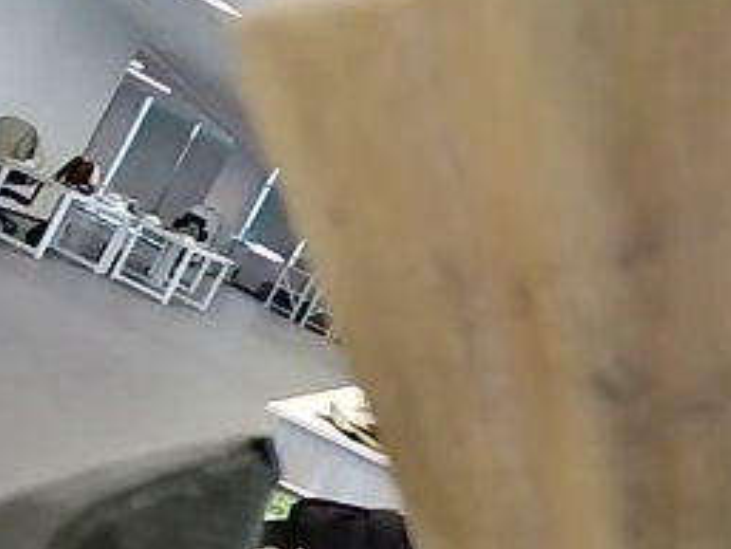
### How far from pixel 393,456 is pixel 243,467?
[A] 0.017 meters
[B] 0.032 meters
[B]

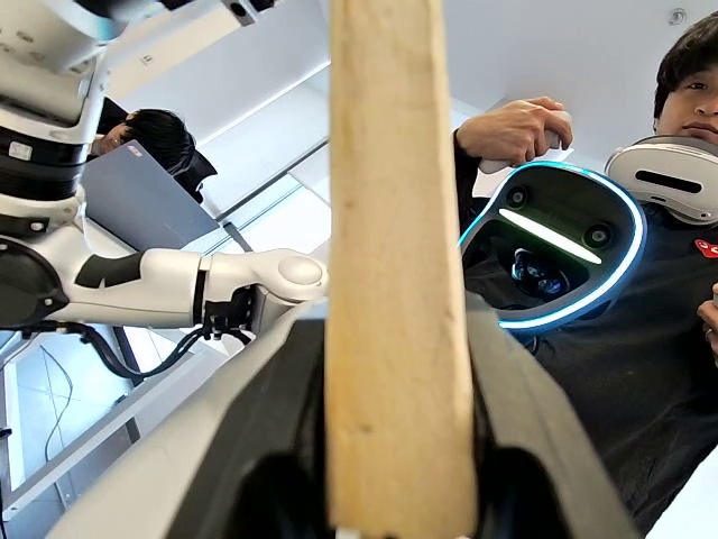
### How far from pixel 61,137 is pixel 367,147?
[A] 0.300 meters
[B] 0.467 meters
[A]

